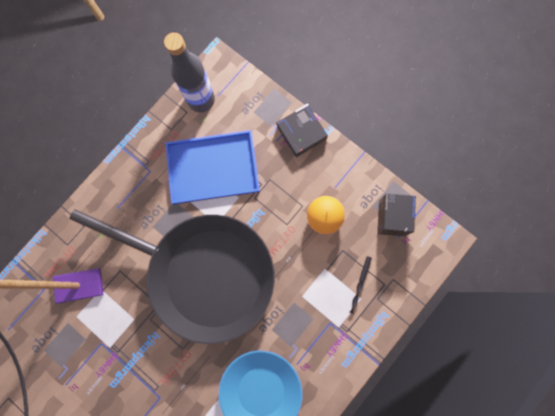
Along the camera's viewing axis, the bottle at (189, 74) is 82.6 cm out.
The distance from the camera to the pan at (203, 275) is 91.5 cm.
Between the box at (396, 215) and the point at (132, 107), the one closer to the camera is the box at (396, 215).
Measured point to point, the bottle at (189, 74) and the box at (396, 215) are 44.8 cm apart.
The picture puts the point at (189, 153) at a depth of 96.0 cm.
